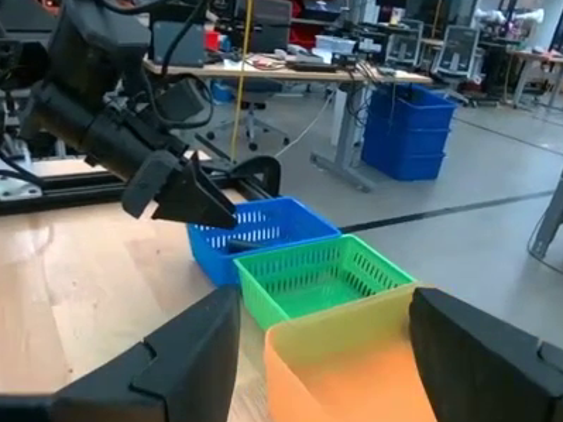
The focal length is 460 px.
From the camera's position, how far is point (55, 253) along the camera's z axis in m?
0.508

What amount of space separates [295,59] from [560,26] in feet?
13.528

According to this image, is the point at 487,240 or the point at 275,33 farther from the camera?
the point at 275,33

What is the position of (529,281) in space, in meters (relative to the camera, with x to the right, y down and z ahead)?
(1.237, 0.353, 2.262)

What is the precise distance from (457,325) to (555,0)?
6.463 meters

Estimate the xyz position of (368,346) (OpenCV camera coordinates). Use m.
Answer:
(0.079, 0.123, 0.412)

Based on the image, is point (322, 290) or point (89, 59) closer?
point (89, 59)

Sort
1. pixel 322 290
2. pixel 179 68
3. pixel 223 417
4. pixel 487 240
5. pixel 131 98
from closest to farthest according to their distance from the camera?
pixel 223 417
pixel 131 98
pixel 322 290
pixel 179 68
pixel 487 240

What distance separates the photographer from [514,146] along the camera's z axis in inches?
179.89

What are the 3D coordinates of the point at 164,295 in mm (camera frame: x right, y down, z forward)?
(-120, 87, 464)

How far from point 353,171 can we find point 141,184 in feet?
9.665

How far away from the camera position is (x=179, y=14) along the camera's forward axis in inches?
79.61

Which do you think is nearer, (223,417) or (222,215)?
(223,417)

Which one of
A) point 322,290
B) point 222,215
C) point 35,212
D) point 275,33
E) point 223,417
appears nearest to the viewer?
point 223,417

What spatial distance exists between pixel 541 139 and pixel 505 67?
131.8cm

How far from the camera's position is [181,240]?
22.34 inches

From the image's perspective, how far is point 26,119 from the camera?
0.396 m

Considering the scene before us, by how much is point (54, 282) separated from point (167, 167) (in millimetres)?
204

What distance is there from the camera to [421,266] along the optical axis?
2.270m

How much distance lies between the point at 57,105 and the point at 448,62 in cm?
601.0

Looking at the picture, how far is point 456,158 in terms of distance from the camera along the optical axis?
400.1 cm

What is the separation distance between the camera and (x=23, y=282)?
454 mm

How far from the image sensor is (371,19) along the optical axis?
5210 millimetres
